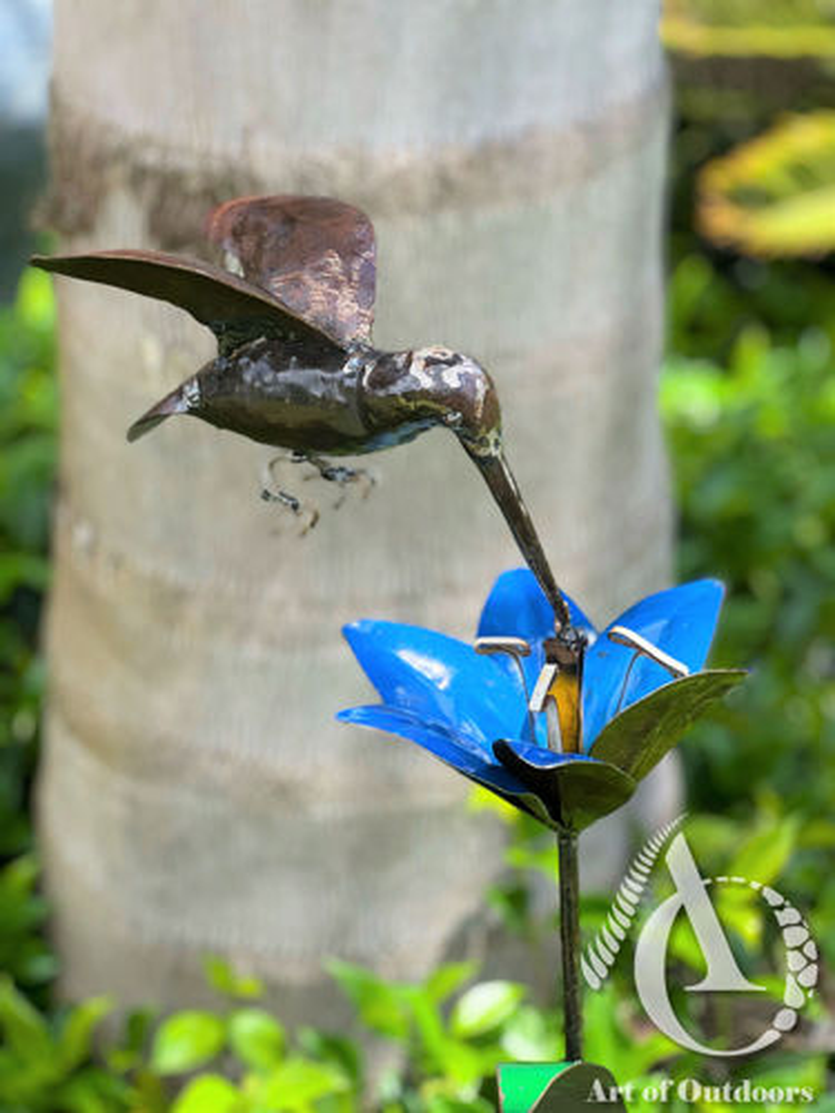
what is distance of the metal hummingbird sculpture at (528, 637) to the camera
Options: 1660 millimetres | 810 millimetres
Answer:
810 millimetres
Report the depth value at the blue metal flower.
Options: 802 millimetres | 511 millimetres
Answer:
802 millimetres
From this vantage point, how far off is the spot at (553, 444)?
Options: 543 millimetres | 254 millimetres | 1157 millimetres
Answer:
1157 millimetres
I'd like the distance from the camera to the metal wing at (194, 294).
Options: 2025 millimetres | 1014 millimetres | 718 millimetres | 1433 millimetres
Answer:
718 millimetres
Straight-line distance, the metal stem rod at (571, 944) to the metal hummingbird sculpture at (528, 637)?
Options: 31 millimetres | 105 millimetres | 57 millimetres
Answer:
105 millimetres
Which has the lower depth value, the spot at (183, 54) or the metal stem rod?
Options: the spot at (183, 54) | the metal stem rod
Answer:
the metal stem rod
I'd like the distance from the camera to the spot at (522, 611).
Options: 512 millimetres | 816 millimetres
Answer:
816 millimetres
